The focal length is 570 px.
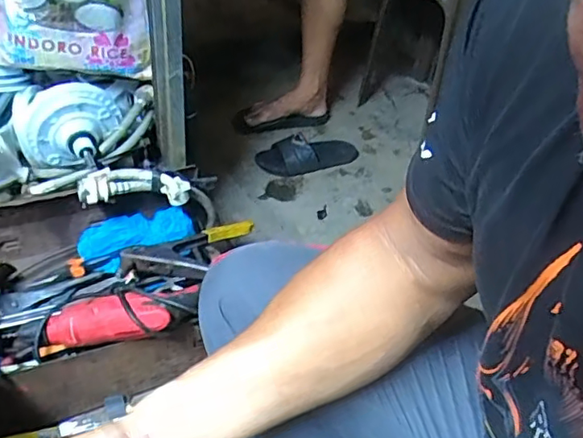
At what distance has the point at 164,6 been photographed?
829mm

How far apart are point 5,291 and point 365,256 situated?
63.0 centimetres

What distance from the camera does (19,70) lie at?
34.68 inches

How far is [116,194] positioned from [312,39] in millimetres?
749

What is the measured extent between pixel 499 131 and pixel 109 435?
32.6cm

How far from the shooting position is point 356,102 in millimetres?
1656

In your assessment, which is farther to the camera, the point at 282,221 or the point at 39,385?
the point at 282,221

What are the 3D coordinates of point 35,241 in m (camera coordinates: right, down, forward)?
(-0.400, 0.035, 0.886)

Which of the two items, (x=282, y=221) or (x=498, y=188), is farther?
(x=282, y=221)

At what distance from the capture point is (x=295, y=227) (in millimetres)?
1225

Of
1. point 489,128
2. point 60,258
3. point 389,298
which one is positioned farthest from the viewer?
point 60,258

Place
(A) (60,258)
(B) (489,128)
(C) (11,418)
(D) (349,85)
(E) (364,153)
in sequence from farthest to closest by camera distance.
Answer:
(D) (349,85) > (E) (364,153) > (A) (60,258) > (C) (11,418) > (B) (489,128)

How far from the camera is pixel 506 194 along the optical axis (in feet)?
0.960

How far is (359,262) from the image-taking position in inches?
17.49

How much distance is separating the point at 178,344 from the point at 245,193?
0.492 m

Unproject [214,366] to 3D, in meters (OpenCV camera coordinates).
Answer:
(-0.058, 0.112, 0.432)

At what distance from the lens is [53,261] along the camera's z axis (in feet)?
2.903

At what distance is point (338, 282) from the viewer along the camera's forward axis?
442 mm

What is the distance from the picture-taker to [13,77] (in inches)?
34.91

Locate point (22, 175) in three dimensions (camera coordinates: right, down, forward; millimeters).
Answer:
(-420, -68, 887)

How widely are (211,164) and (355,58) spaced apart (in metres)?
0.640

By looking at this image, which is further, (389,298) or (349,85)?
(349,85)

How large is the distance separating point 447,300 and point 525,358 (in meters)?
0.136
